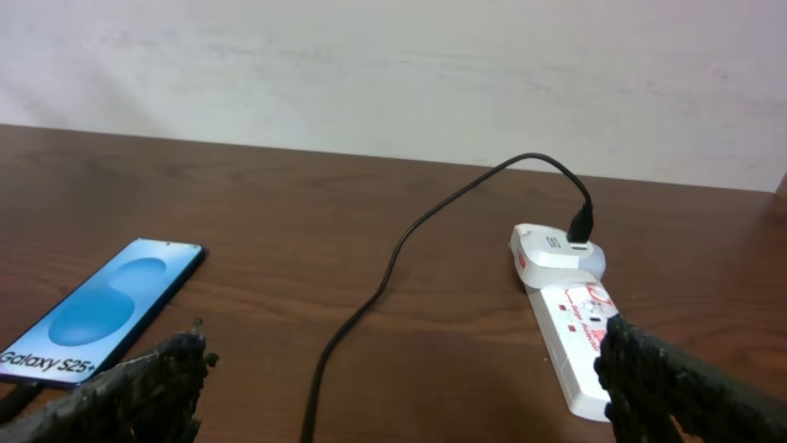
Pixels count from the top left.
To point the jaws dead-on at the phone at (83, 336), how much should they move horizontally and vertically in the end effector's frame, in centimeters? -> 22.1 left and 12.2 down
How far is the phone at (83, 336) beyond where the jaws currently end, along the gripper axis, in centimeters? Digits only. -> 14.9
